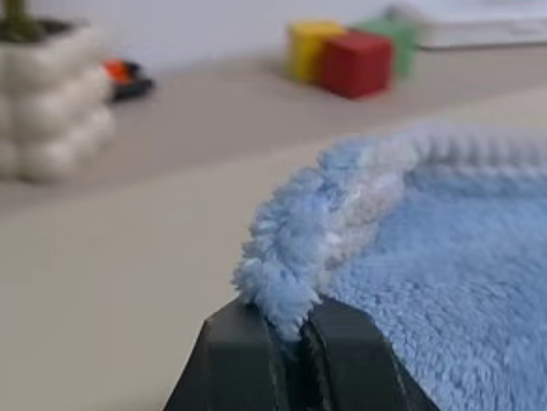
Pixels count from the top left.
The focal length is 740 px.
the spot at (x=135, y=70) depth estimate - 585 mm.
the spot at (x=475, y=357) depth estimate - 107 mm.
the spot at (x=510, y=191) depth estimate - 129 mm.
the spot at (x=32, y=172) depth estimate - 430 mm.
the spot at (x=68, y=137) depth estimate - 435 mm.
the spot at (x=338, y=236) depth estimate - 96 mm.
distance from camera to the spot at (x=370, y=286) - 105 mm.
